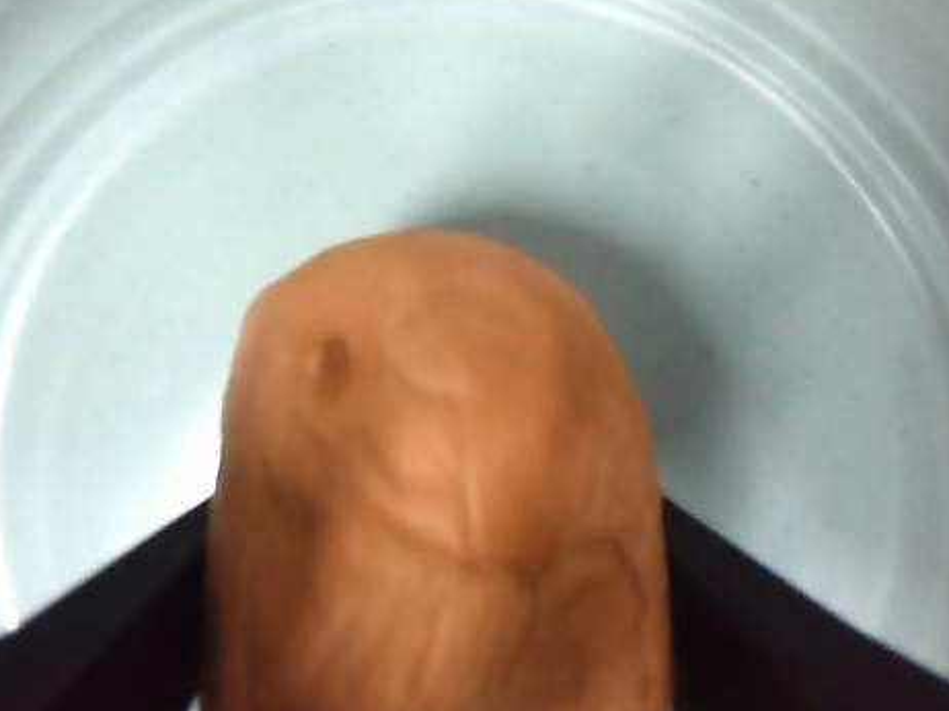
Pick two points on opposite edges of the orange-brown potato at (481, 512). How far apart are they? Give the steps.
Physical size ≈ 4.5 cm
Endpoints: (212, 512), (658, 512)
Size in the image = 658 - 212 = 446 px
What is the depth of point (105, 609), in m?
0.084
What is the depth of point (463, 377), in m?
0.085
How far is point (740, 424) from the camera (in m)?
0.131
